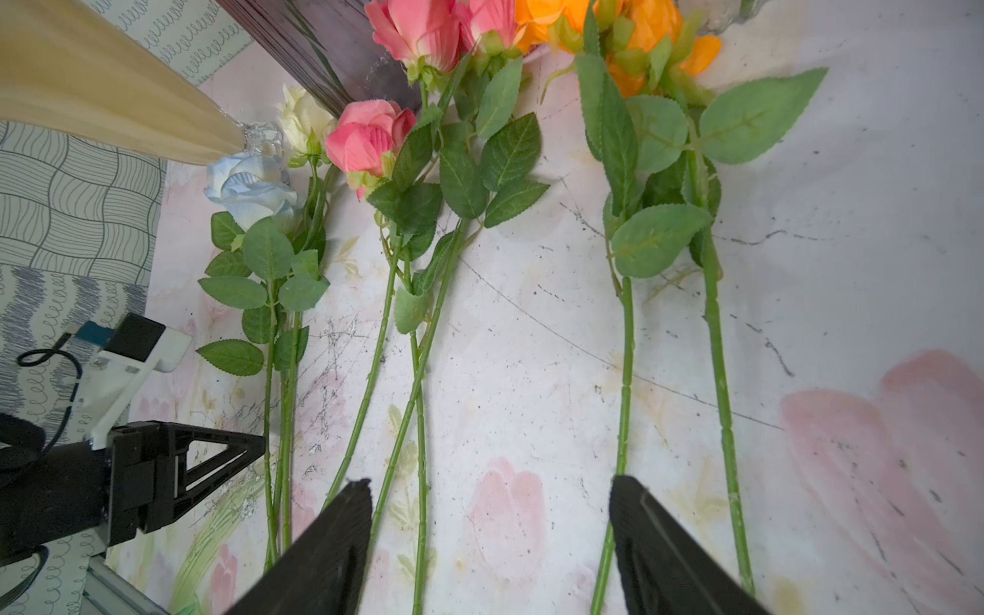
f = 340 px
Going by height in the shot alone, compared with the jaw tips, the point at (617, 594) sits lower.
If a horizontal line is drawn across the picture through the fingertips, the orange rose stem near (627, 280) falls above it.
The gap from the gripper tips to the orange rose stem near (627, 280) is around 13.7 cm.
